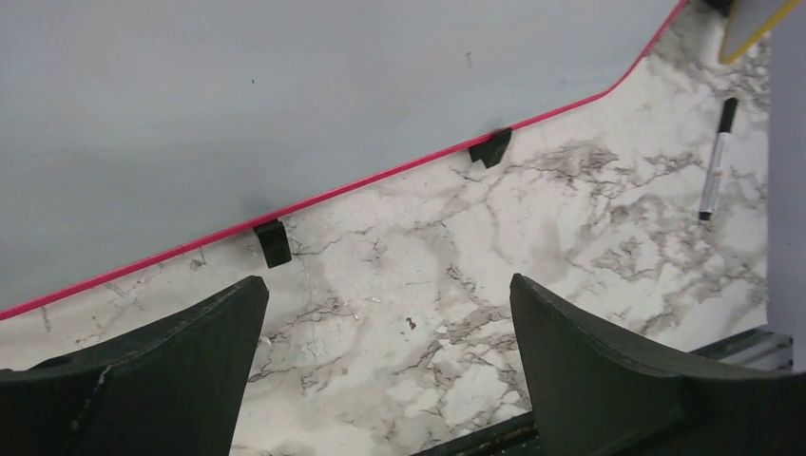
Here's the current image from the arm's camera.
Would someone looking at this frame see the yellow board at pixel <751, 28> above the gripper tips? yes
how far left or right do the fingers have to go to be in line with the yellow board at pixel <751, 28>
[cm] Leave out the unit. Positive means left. -31.6
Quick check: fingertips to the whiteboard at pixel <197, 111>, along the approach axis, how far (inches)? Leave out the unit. 1.4
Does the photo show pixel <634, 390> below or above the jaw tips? below
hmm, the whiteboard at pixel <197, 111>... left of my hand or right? left
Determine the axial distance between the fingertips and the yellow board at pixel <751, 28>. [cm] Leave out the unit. 28.9
